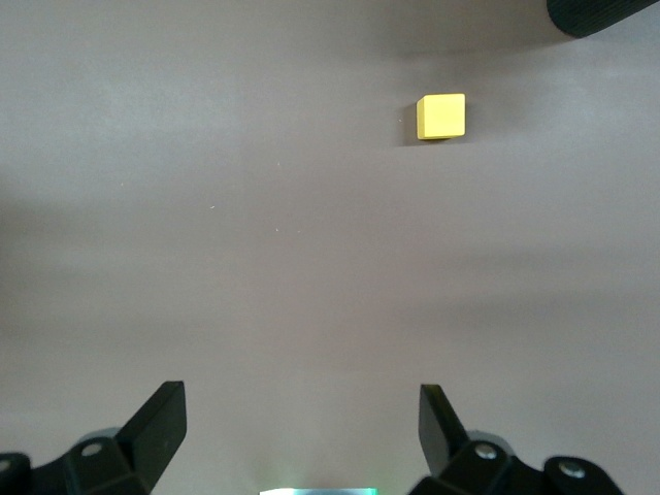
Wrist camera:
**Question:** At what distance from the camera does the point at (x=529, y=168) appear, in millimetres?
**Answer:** roughly 545mm

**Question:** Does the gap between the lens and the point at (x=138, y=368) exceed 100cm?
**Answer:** no

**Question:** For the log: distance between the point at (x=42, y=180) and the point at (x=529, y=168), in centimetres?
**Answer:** roughly 67.9cm

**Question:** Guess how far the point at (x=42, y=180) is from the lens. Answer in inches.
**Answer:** roughly 21.9in

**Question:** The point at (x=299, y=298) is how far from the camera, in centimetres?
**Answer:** roughly 58.6cm

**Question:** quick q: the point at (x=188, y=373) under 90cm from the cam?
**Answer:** yes

